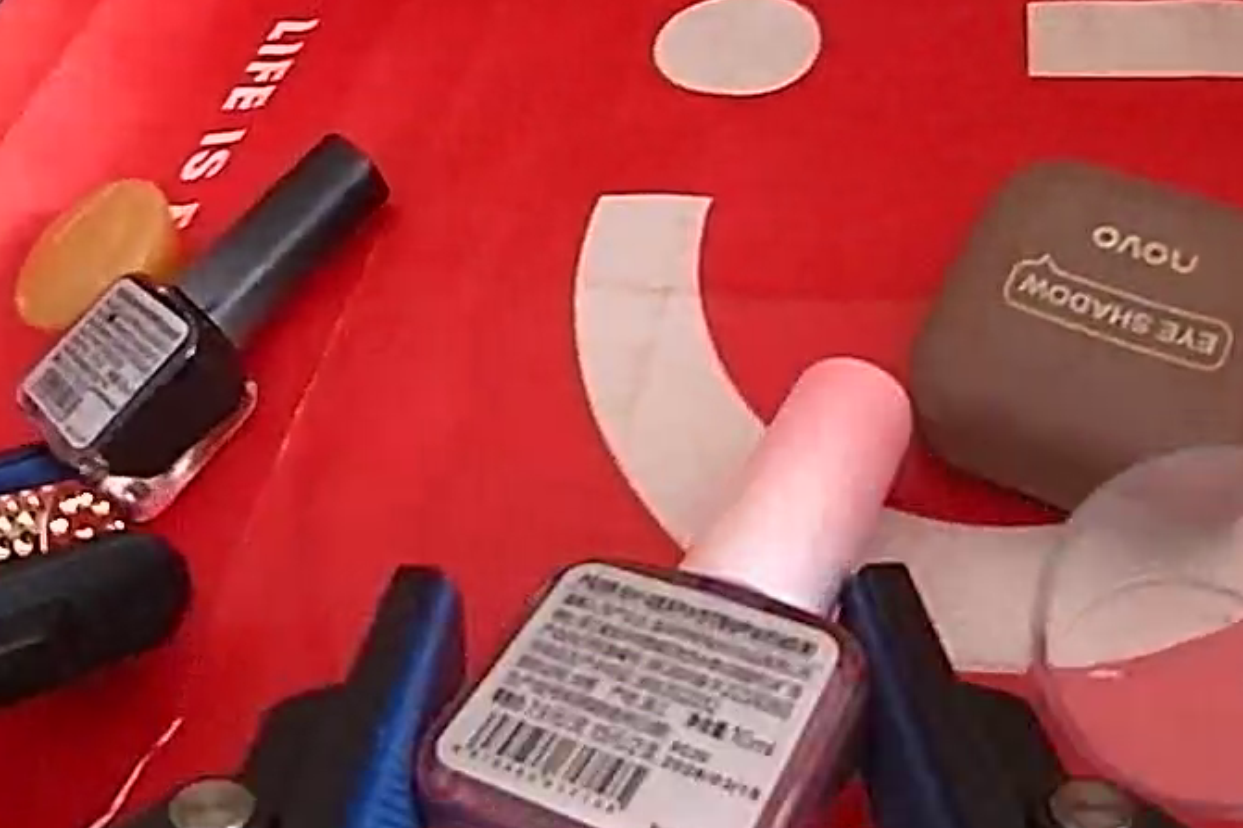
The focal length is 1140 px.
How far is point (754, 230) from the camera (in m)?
0.18
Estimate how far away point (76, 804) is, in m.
0.14
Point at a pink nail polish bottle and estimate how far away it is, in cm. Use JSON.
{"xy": [638, 773], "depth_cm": 8.8}
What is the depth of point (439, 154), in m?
0.21
